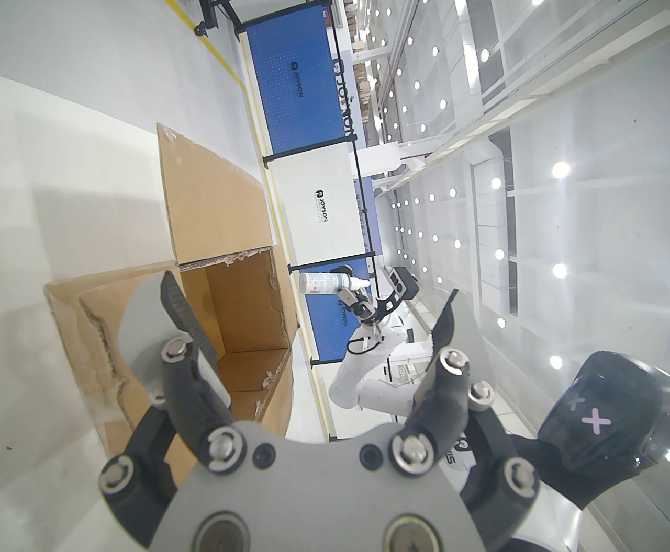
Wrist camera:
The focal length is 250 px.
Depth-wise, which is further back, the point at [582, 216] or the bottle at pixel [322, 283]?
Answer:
The point at [582, 216].
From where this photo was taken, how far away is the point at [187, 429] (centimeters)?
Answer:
6.8 centimeters.
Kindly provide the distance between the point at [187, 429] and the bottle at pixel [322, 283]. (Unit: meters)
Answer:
0.414 meters.
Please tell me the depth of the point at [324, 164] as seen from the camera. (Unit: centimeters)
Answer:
288.9 centimeters.
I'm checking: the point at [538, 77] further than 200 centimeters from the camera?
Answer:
Yes.
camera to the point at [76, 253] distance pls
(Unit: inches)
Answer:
10.8 inches.
